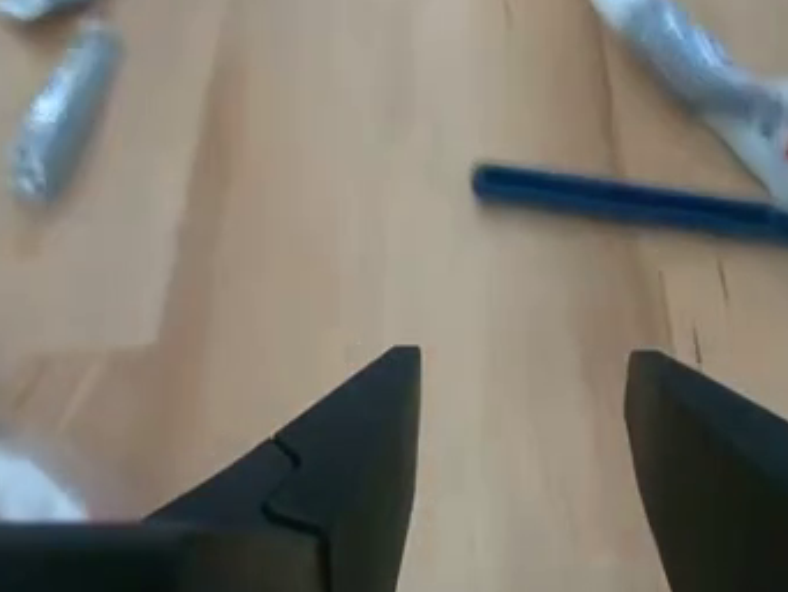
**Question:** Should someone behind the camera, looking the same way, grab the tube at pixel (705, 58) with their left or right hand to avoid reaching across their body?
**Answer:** Right.

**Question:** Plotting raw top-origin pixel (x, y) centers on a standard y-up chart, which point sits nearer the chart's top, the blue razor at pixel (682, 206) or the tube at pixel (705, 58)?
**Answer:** The blue razor.

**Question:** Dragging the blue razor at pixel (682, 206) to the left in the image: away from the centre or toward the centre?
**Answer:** Toward the centre.

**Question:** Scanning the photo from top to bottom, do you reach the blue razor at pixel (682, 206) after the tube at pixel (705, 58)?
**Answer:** Yes.

